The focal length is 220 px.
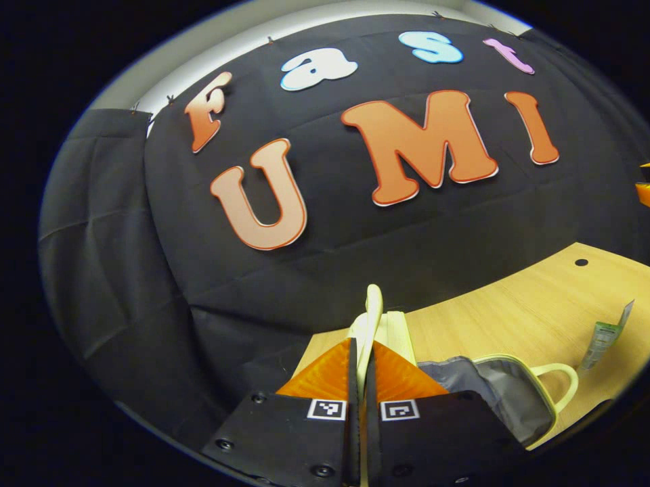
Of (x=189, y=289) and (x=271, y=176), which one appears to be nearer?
(x=271, y=176)

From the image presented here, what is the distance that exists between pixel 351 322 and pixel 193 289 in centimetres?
64.5

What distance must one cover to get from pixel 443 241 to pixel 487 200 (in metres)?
0.19

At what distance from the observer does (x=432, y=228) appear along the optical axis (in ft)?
1.74

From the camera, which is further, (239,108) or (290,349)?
(290,349)

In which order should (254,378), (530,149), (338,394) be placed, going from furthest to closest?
(254,378) → (530,149) → (338,394)

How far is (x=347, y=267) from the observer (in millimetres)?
611

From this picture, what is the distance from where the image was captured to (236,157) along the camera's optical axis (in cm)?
56.8

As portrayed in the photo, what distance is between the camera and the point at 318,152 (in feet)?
1.72

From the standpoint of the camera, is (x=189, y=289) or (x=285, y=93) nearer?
(x=285, y=93)

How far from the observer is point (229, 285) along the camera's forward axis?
707mm

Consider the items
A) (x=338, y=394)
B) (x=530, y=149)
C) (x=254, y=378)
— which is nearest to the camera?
(x=338, y=394)

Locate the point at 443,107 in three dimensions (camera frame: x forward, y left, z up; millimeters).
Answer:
(411, -301, 436)

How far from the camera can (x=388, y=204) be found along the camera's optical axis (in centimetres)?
53.0

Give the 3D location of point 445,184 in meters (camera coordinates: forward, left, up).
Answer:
(0.486, -0.313, 0.181)

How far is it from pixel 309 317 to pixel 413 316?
0.34 metres

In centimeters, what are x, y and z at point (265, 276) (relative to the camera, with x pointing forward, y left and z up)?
(67.0, 19.6, -12.1)

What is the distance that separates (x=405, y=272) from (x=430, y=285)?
98 mm

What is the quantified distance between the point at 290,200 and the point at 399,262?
1.188 ft

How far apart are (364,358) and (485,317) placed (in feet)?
1.78

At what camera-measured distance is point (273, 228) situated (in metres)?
0.61

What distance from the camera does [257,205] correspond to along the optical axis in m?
0.60

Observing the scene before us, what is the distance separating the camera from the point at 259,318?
0.73 metres
